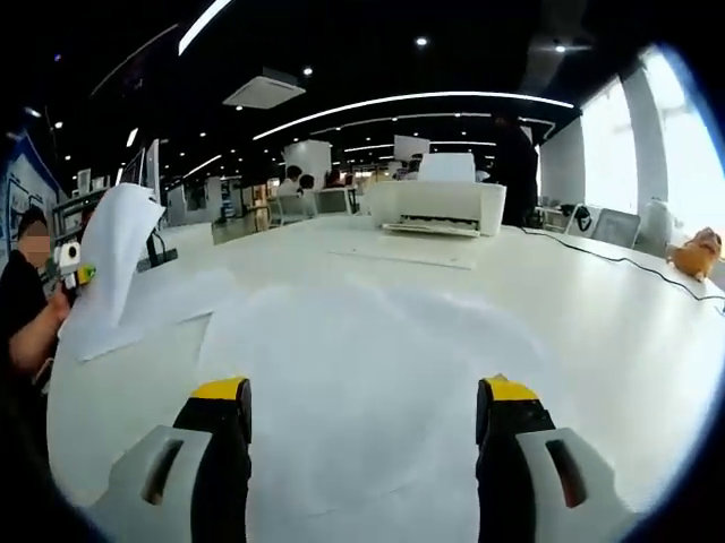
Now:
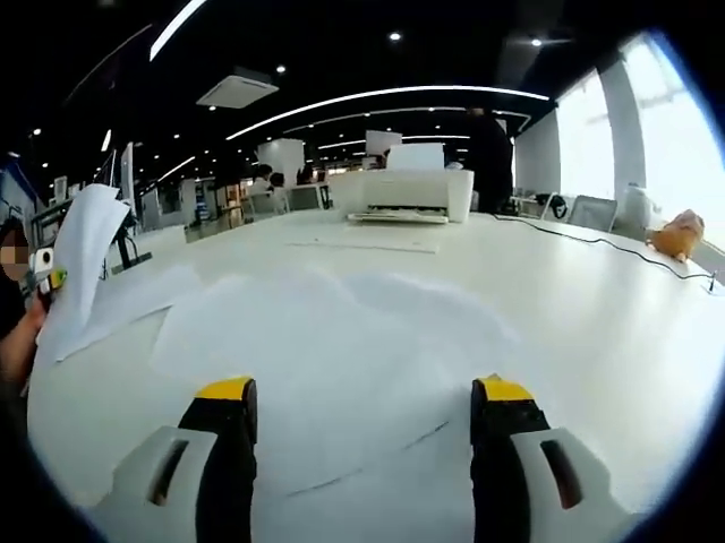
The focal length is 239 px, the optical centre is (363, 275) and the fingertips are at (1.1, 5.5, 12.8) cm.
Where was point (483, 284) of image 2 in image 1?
[514, 303]
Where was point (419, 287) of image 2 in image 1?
[457, 305]
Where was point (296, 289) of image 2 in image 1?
[337, 301]
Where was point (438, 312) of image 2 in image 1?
[475, 331]
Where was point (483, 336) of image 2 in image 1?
[512, 352]
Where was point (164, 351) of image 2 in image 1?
[207, 360]
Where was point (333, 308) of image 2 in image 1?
[376, 323]
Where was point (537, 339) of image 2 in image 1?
[561, 358]
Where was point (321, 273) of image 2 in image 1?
[360, 286]
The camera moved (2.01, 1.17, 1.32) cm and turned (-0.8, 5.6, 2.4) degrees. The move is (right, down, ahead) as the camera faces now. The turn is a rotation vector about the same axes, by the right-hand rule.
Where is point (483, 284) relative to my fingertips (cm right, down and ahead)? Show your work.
In image 1: (514, 303)
Lens distortion: too large to triangulate
Depth: about 24.1 cm
Right of the camera: about 13.2 cm
Down from the camera: about 1.1 cm
Offset = (right, down, depth) - fingertips = (13.2, 1.1, 24.1) - (1.1, 5.5, 12.8) = (12.1, -4.4, 11.3) cm
Is that point where the fingertips would close? no
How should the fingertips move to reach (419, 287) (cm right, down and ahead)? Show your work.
In image 1: (457, 305)
Lens distortion: too large to triangulate
Depth: about 24.4 cm
Right of the camera = (x - centre x) * depth / focal length = (419 - 363) * 24.4 / 239 = 5.7 cm
Down from the camera = (y - centre y) * depth / focal length = (287 - 275) * 24.4 / 239 = 1.2 cm
Offset = (right, down, depth) - fingertips = (5.7, 1.2, 24.4) - (1.1, 5.5, 12.8) = (4.6, -4.3, 11.6) cm
Is that point where the fingertips would close? no
